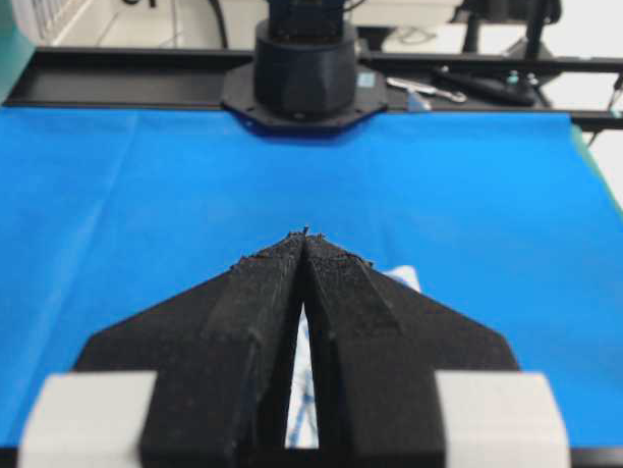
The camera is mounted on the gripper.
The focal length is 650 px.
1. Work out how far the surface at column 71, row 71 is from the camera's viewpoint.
The surface at column 71, row 71 sits about 87.4 centimetres away.
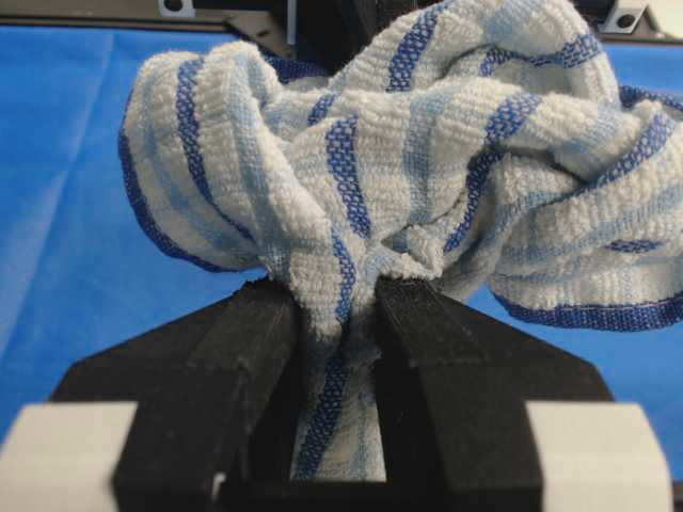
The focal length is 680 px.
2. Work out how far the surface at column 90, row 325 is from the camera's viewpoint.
The surface at column 90, row 325 sits about 41.6 centimetres away.
